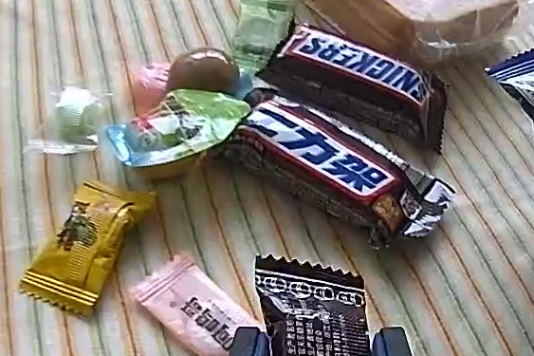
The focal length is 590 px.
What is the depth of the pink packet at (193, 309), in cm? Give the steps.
Actual size: about 2.0 cm
Edge pixels: (171, 333), (217, 285)
Size in the image = sqrt((217 - 171)^2 + (333 - 285)^2) = 66 px
Depth = focal length * actual size / size in the image = 590 * 2.0 / 66 = 17.9 cm
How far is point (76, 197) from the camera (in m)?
0.183
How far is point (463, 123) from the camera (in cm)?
24.6
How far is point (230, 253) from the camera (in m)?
0.186
